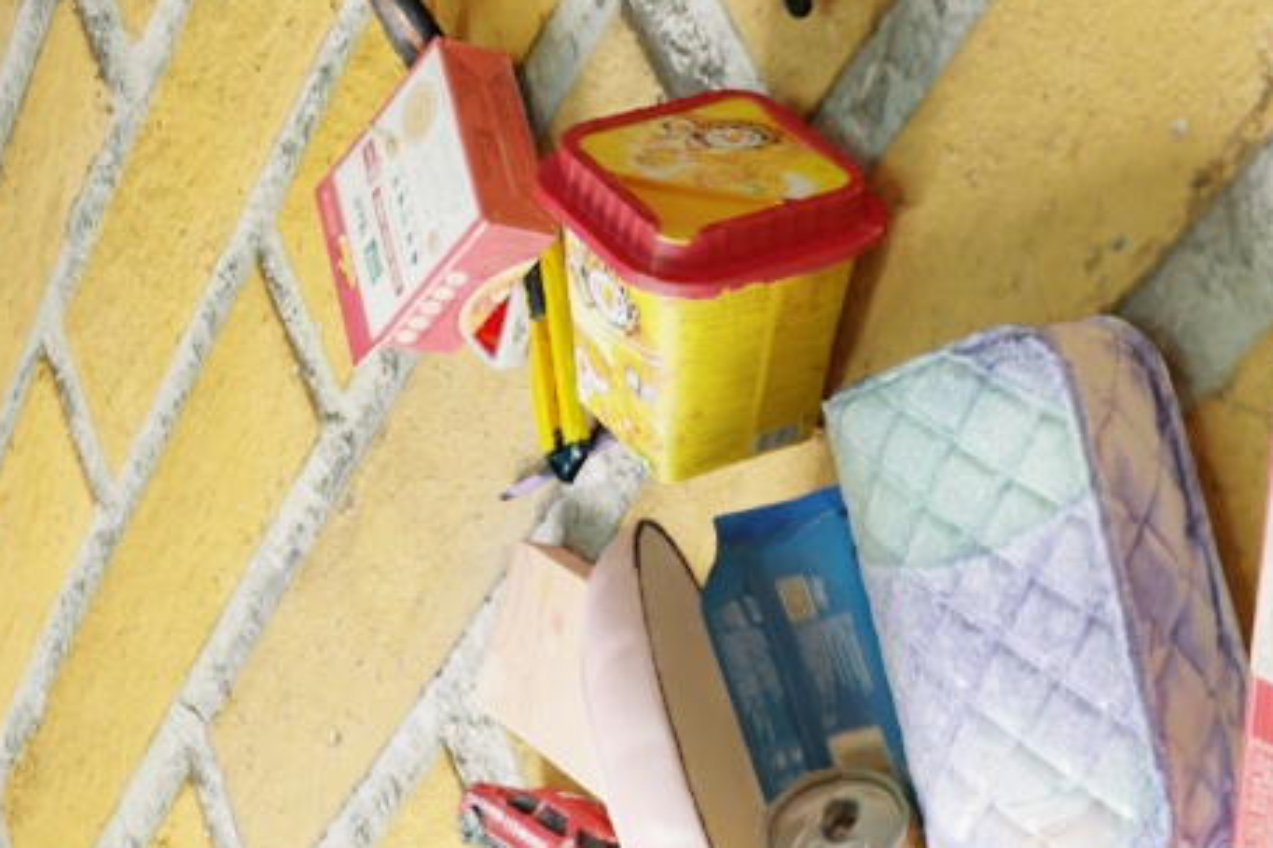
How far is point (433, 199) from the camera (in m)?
1.21
